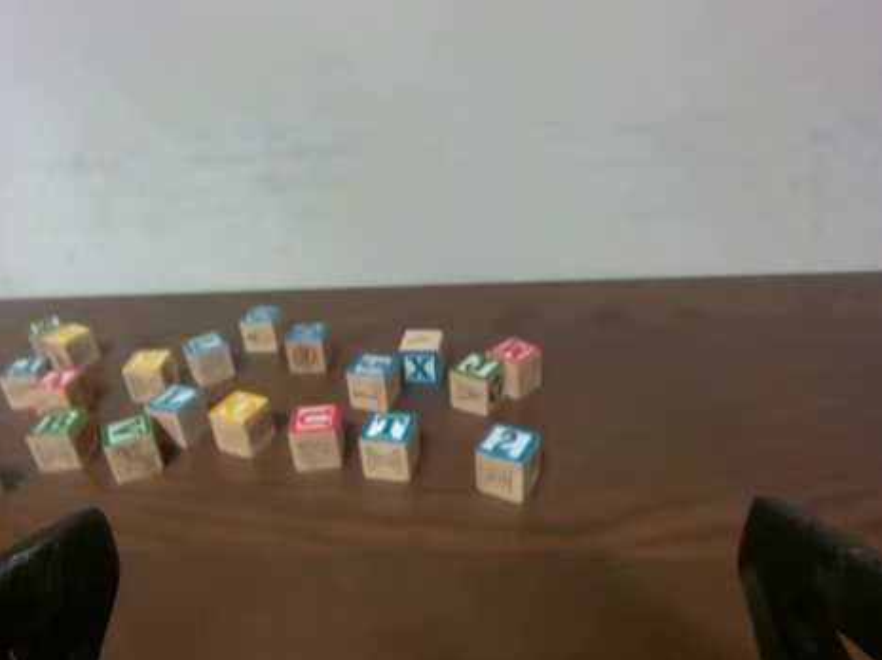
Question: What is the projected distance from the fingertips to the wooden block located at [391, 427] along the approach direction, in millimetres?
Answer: 251 millimetres

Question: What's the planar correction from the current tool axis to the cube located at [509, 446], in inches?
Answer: right 2.0 inches; down 5.2 inches

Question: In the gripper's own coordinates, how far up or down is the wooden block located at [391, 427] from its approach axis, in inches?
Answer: down 5.4 inches

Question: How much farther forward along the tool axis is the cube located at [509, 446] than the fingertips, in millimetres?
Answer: 225 millimetres

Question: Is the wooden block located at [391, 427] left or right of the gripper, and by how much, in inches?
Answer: left 0.7 inches

